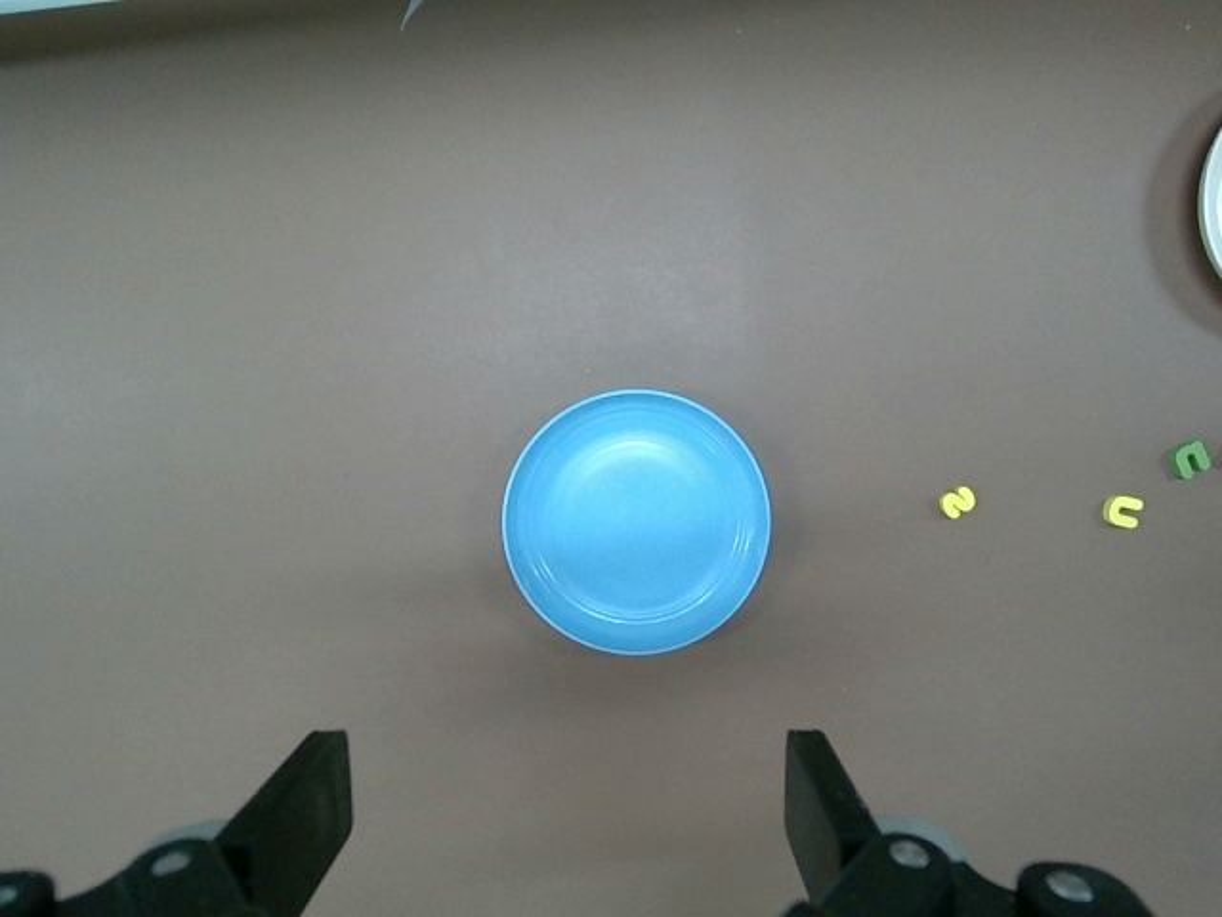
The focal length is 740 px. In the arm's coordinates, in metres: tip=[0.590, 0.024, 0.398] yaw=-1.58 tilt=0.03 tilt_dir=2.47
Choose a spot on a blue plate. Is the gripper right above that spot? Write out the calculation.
Blue plate: pixel (638, 516)
Spot straight below the gripper: (612, 491)
Error right in the image ≈ 0.019 m
Error up in the image ≈ -0.020 m
Image right, in the arm's axes = (cos(yaw), sin(yaw)) = (cos(-1.58), sin(-1.58)) = (-0.009, -1.000)
Image up, in the arm's axes = (-sin(yaw), cos(yaw)) = (1.000, -0.009)
Move = error right · image right + error up · image up = 0.019 · (-0.009, -1.000) + (-0.020) · (1.000, -0.009) = (-0.020, -0.019) m
Goal = tip + move = (0.590, 0.024) + (-0.020, -0.019) = (0.570, 0.005) m
Distance to move = √((-0.020)² + (-0.019)²) = 0.028 m
Lined up (within 0.02 m)? 0.028 ≥ 0.02, so no
